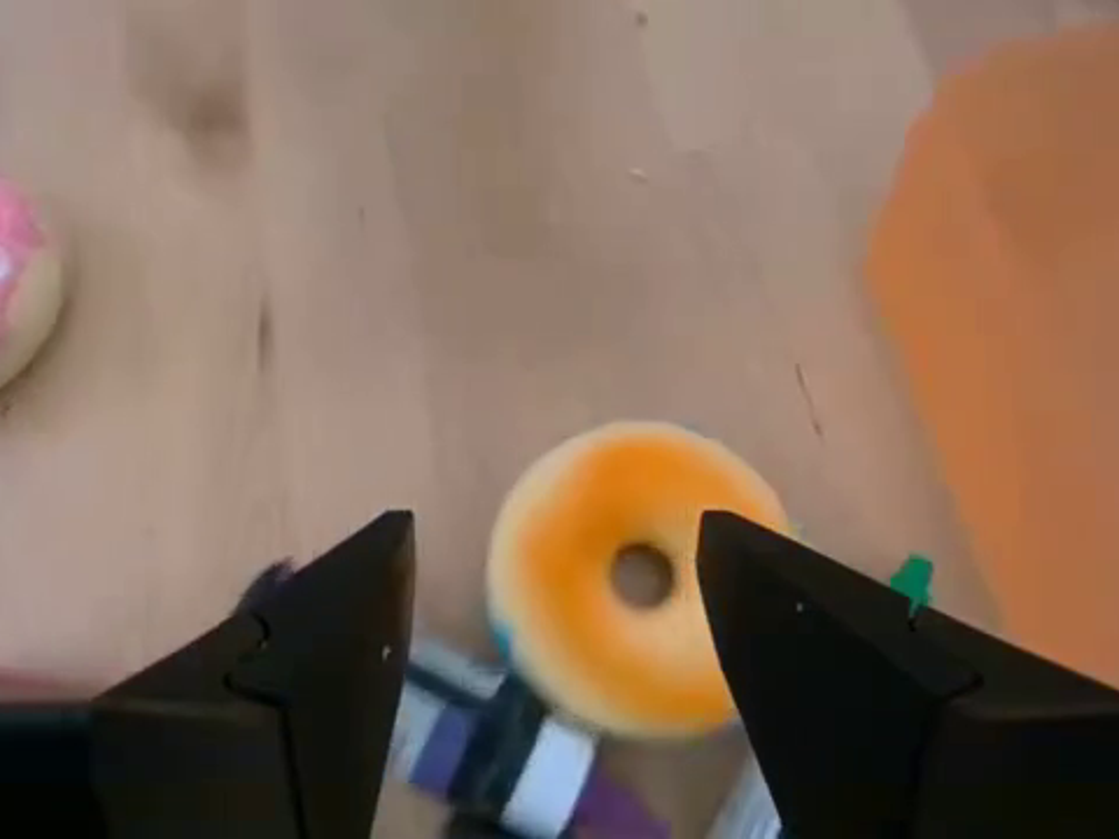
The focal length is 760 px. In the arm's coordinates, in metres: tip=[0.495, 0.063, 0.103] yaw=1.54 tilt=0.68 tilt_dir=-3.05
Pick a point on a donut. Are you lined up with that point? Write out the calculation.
Donut: pixel (609, 499)
Where the gripper would land, going straight down: (571, 592)
Offset right in the image ≈ 0.010 m
Offset up in the image ≈ 0.023 m
Image right, in the arm's axes = (cos(yaw), sin(yaw)) = (cos(1.54), sin(1.54)) = (0.031, 1.000)
Image up, in the arm's axes = (-sin(yaw), cos(yaw)) = (-1.000, 0.031)
Move = offset right × image right + offset up × image up = 0.010 × (0.031, 1.000) + 0.023 × (-1.000, 0.031) = (-0.023, 0.011) m
Target = tip + move = (0.495, 0.063) + (-0.023, 0.011) = (0.472, 0.074) m
Distance to move = √((-0.023)² + 0.011²) = 0.025 m
Lined up (within 0.02 m)? 0.025 ≥ 0.02, so no
